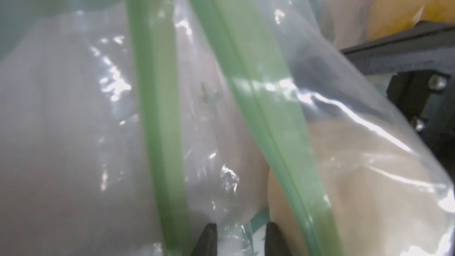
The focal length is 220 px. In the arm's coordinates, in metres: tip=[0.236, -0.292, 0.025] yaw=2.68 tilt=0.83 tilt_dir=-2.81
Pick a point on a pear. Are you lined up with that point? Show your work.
Pear: at (371, 182)
Spot straight below the gripper: (209, 212)
Gap right in the image ~ 0.034 m
Gap up in the image ~ 0.020 m
Image right, in the arm's axes = (cos(yaw), sin(yaw)) = (cos(2.68), sin(2.68)) = (-0.895, 0.445)
Image up, in the arm's axes = (-sin(yaw), cos(yaw)) = (-0.445, -0.895)
Move = gap right * image right + gap up * image up = 0.034 * (-0.895, 0.445) + 0.020 * (-0.445, -0.895) = (-0.039, -0.003) m
New position = tip + move = (0.236, -0.292) + (-0.039, -0.003) = (0.197, -0.295) m
Length of the move = sqrt((-0.039)**2 + (-0.003)**2) = 0.039 m
Lined up (within 0.02 m)? 0.039 >= 0.02, so no
